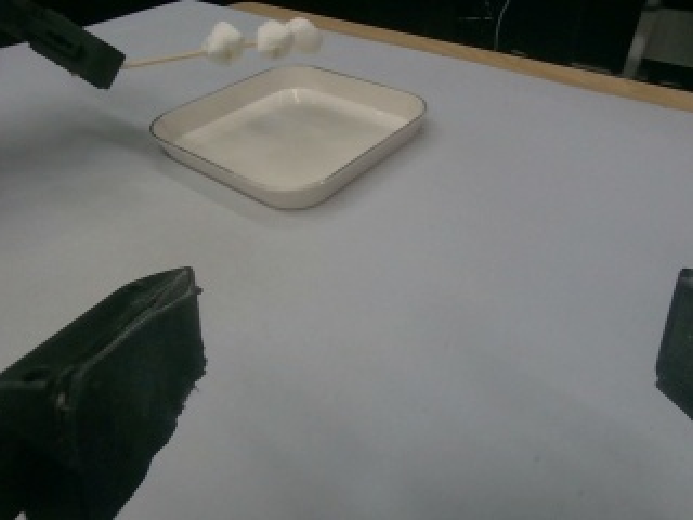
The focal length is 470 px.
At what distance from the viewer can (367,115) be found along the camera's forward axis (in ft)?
1.171

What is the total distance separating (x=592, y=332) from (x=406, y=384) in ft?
0.279

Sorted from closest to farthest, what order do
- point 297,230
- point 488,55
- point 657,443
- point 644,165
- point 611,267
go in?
point 657,443, point 611,267, point 297,230, point 644,165, point 488,55

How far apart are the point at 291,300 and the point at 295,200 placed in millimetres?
67

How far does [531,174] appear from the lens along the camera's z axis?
288 millimetres

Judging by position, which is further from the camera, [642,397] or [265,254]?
[265,254]

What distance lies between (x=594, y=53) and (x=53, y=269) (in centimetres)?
176.6

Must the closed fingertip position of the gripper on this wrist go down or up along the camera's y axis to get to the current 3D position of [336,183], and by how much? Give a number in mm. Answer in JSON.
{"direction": "up", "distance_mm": 51}

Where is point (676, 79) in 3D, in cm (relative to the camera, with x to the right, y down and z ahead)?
(107.3, -58.8, 144.3)

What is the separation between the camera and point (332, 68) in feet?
1.440

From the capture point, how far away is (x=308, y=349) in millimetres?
200

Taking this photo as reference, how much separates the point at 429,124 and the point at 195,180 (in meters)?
0.169

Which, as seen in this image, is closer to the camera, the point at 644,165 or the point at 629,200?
the point at 629,200

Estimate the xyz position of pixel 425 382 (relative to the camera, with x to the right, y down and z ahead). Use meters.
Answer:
(0.031, 0.048, 0.184)

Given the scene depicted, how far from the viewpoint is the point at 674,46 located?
4.584 ft

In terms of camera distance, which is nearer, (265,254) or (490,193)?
(265,254)

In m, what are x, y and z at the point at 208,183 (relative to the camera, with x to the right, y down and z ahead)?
(-0.085, -0.048, 0.301)

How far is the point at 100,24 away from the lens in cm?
57.1

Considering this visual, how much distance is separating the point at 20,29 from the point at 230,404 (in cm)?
22.5

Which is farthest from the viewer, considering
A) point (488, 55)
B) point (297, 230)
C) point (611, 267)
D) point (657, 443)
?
point (488, 55)

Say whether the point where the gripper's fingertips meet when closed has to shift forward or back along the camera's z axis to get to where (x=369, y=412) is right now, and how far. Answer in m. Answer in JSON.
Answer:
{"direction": "forward", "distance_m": 0.065}

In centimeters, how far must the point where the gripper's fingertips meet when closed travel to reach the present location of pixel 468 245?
14.0

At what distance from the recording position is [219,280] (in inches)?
9.27

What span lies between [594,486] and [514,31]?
1781 mm

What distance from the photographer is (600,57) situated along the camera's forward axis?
1.528 metres

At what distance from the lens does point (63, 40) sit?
26.2cm

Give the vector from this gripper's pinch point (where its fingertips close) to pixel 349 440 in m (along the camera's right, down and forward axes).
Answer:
(-0.016, 0.058, 0.057)
